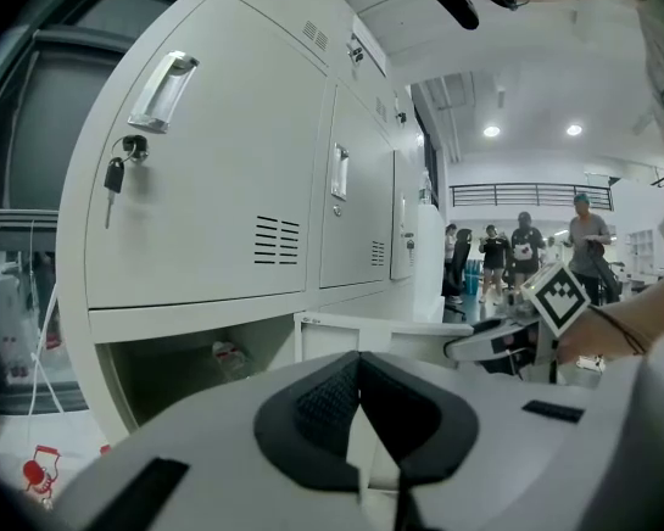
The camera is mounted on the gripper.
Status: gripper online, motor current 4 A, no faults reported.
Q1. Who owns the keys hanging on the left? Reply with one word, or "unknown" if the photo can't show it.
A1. Unknown

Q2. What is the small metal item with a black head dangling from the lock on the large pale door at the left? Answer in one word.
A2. Key

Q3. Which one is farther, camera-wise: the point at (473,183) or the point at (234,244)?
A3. the point at (473,183)

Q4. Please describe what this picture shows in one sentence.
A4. A gripper with black fingers is in front of pale metal lockers, one of them open at the bottom, with several people standing in a bright room behind.

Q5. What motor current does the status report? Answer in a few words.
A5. 4 A

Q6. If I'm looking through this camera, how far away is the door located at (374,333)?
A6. 0.24 metres

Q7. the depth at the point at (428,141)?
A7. 4.18 metres

